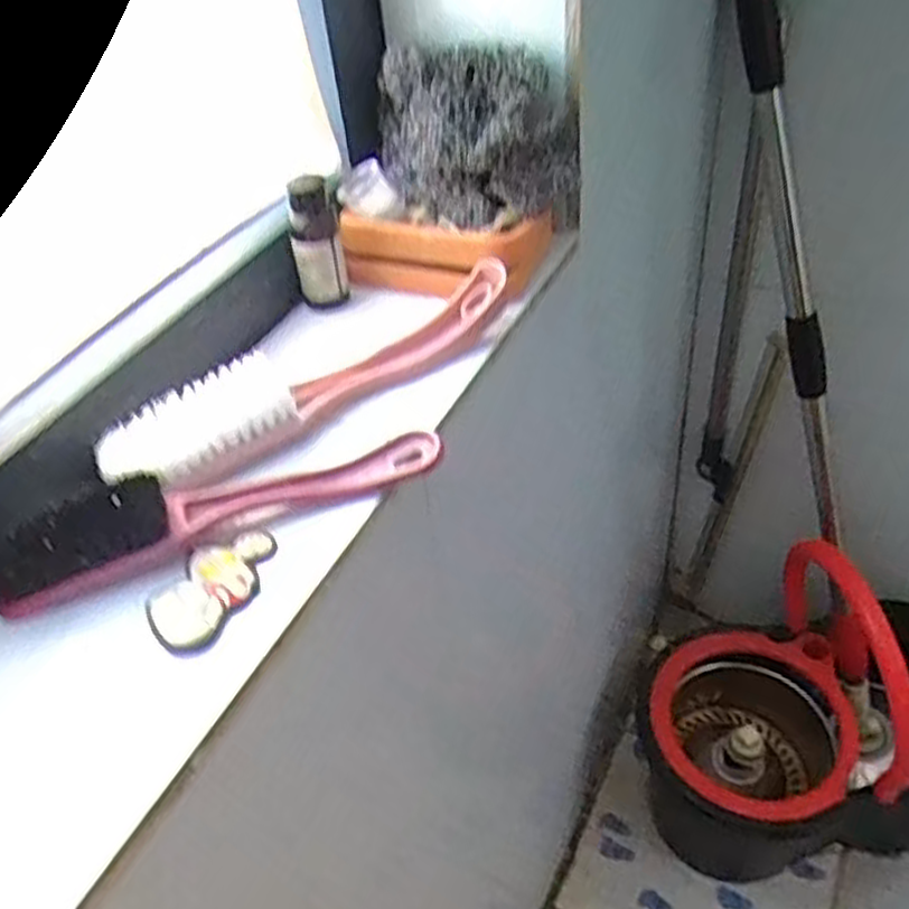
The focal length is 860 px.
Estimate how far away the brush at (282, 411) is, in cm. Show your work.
Opposite edges: (101, 479), (507, 282)
Actual size parallel to the image plane ≈ 22.8 cm
Size in the image = sqrt((507 - 101)^2 + (479 - 282)^2) = 451 px
Distance = focal length * actual size / size in the image = 860 * 22.8 / 451 = 43.5 cm
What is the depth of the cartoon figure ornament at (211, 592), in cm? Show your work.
Opposite edges: (268, 531), (160, 645)
Actual size parallel to the image plane ≈ 6.5 cm
Size in the image = sqrt((268 - 160)^2 + (645 - 531)^2) = 157 px
Distance = focal length * actual size / size in the image = 860 * 6.5 / 157 = 35.6 cm
